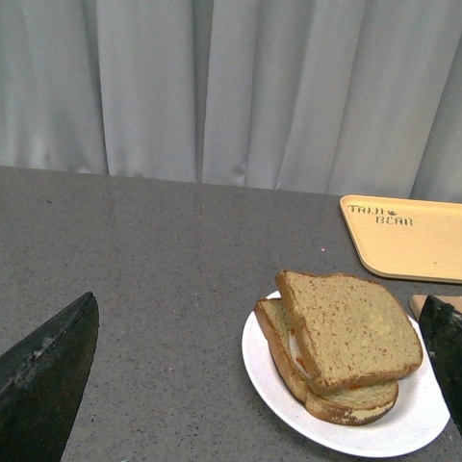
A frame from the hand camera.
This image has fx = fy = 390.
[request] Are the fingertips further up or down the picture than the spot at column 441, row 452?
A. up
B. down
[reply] A. up
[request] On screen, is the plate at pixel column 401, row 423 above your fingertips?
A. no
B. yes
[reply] A. no
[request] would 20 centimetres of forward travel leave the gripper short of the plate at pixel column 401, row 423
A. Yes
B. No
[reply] B. No
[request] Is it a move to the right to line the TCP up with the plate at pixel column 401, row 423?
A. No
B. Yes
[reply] B. Yes
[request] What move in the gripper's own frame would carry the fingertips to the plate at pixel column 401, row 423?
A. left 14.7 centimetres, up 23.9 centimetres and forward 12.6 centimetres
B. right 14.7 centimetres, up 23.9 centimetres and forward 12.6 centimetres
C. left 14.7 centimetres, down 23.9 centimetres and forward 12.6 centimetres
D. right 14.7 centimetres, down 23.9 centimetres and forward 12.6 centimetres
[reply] D. right 14.7 centimetres, down 23.9 centimetres and forward 12.6 centimetres
